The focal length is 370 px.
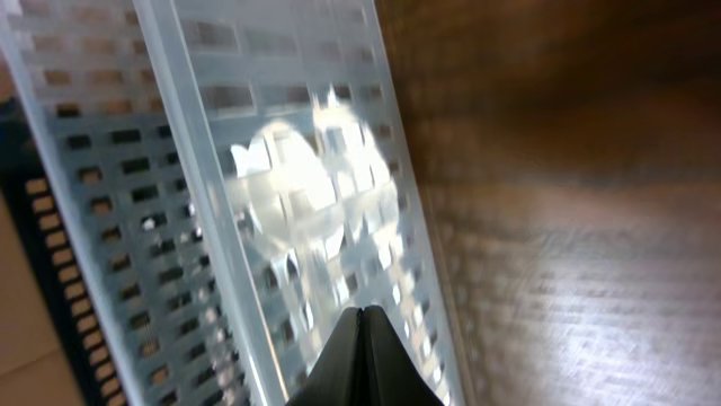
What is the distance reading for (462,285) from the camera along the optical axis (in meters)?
0.14

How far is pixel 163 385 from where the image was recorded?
6.47 inches

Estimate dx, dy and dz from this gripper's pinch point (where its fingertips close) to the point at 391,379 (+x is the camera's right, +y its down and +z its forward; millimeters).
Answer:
(6, -6, -35)

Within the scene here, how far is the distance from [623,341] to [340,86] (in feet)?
0.42

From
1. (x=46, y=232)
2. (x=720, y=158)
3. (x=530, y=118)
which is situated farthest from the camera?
(x=46, y=232)

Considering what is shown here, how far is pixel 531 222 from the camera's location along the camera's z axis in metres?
0.12

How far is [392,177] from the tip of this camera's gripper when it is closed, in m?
0.07

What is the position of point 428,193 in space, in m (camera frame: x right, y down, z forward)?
(0.028, -0.003, 0.142)

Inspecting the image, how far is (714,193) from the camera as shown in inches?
3.65

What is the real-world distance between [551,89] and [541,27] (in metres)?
0.02

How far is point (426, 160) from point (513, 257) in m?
0.05

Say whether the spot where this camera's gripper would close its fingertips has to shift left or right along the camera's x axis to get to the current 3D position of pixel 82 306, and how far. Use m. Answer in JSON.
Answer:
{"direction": "left", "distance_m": 0.186}

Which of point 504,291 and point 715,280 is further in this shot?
point 504,291

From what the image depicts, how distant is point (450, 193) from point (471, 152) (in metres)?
0.02

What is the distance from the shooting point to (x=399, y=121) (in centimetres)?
14.1

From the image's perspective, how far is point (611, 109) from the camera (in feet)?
0.33

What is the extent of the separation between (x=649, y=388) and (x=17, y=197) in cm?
32.6

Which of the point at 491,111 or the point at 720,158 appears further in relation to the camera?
the point at 491,111

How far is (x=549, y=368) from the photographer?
13.1cm

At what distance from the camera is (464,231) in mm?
137

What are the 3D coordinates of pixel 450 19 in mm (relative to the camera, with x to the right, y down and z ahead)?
(31, -60, 120)

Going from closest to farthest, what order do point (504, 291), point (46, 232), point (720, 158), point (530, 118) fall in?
1. point (720, 158)
2. point (530, 118)
3. point (504, 291)
4. point (46, 232)

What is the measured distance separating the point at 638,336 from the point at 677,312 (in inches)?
0.52

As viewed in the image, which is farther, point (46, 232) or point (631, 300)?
point (46, 232)

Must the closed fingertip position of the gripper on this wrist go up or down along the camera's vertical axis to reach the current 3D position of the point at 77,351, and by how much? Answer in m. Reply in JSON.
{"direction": "down", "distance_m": 0.067}

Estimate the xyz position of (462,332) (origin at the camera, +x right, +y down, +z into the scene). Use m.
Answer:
(0.043, 0.054, 0.150)

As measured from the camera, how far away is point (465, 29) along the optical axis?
118mm
